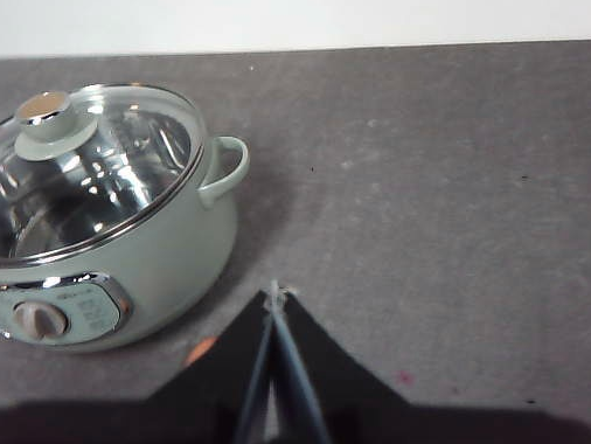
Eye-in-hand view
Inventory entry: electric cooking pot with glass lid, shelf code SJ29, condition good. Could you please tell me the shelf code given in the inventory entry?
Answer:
Shelf code SJ29
I need to know if the spot at [589, 339] is closer than 0.33m to the camera. Yes or no?
Answer:
no
Roughly how far is the spot at [491, 155] from the pot near [136, 255] in the actual scene? Answer in a sentence.
Answer:
The real-world distance between the spot at [491, 155] and the pot near [136, 255] is approximately 0.385m.
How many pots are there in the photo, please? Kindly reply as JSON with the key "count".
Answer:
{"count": 1}
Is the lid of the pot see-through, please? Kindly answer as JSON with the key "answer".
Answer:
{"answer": "yes"}
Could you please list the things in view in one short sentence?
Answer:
A pale green electric pot with a glass lid and a small orange-brown object are on a dark grey surface, with a dark gripper in front.
